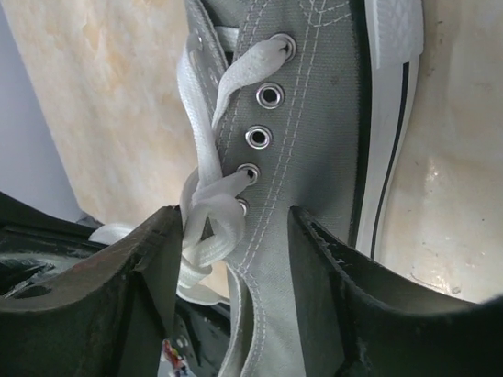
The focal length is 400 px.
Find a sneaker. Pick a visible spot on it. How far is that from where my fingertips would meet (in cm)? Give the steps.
Where the fingertips would meet: pixel (231, 214), depth: about 14.9 cm
Sneaker: pixel (297, 67), depth: about 12.7 cm
Forward = object depth - fingertip depth = 12.7 - 14.9 = -2.2 cm
Right of the fingertips: about 2.2 cm
Down from the fingertips: about -5.0 cm
Total distance = sqrt(forward^2 + right^2 + down^2) = sqrt((-2.2)^2 + 2.2^2 + (-5.0)^2) = 5.9 cm
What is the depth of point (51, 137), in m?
0.685
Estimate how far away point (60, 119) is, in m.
0.563
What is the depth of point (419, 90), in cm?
14.0
